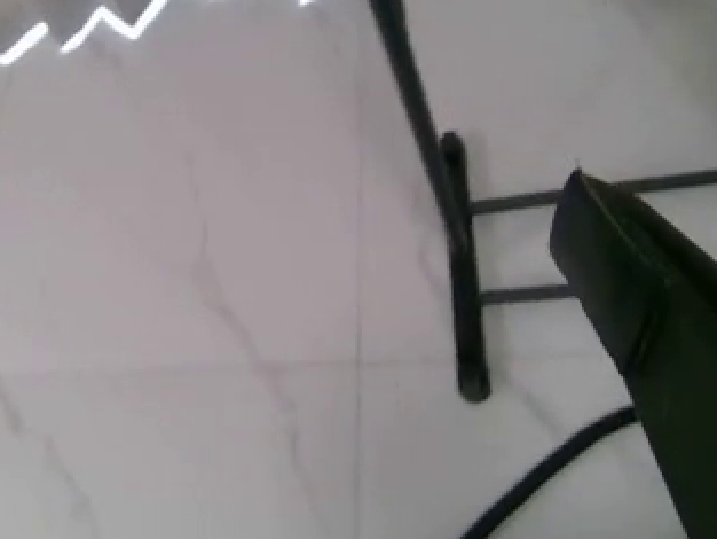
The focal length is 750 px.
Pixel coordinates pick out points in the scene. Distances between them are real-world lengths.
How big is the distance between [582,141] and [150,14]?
2.869 feet

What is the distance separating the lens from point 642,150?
1121mm

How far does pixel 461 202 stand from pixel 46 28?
3.195 ft

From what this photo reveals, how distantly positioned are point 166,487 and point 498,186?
25.46 inches

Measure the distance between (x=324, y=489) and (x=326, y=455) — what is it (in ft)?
0.146

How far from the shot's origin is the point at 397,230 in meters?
1.150

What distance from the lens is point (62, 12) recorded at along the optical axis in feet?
4.706

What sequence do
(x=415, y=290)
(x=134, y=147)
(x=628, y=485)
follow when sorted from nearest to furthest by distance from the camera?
(x=628, y=485) < (x=415, y=290) < (x=134, y=147)

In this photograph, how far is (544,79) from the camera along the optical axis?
120.5 cm

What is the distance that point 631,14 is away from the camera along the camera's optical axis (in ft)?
4.001

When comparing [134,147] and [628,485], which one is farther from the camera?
[134,147]

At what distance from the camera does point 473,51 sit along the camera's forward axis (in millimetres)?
1255

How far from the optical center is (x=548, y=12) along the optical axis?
4.114 feet

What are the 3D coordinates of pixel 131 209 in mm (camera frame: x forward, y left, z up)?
(1277, 400, 104)

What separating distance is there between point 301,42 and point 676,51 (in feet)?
1.950

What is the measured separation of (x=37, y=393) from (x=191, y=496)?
33.0 centimetres

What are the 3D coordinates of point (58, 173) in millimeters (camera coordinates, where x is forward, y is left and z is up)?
(1352, 572, 183)

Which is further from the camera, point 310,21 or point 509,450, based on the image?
point 310,21

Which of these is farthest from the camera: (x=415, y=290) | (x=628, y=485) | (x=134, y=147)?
(x=134, y=147)

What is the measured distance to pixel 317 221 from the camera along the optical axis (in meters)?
1.186

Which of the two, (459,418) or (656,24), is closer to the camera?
(459,418)

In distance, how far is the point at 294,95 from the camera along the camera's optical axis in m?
1.304

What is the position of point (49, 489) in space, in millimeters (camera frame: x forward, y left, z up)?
(1087, 466, -336)
